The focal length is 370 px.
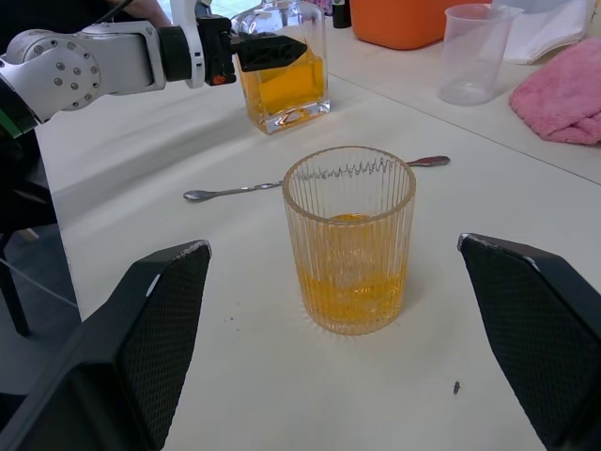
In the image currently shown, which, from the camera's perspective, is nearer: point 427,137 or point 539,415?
point 539,415

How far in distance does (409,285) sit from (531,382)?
0.578 feet

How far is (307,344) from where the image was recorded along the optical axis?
22.2 centimetres

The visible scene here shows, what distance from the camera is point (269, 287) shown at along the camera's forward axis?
257 mm

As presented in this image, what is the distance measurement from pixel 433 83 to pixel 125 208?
0.403 m

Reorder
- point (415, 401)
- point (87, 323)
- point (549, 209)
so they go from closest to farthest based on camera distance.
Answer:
point (87, 323), point (415, 401), point (549, 209)

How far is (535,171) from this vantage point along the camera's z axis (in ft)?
1.057

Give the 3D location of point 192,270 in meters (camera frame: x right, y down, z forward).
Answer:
(-0.026, 0.012, 0.090)

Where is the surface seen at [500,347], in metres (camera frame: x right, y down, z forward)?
(0.046, 0.030, 0.086)

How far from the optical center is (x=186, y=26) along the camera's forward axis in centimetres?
33.4

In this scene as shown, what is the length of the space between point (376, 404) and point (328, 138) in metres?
0.282

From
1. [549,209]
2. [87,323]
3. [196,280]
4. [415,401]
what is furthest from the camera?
[549,209]

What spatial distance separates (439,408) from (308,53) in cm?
34.8

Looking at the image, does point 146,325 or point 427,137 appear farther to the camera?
point 427,137

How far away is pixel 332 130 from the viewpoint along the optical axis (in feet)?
1.371

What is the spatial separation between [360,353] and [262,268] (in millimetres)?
95

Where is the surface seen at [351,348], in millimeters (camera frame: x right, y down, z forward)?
(29, 75, 217)

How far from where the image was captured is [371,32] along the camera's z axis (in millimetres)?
596

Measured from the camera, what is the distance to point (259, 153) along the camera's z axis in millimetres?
394

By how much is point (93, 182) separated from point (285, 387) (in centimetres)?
30.3

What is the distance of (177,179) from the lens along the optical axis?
0.372 meters

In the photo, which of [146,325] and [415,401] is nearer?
[146,325]

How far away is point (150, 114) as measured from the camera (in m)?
0.496
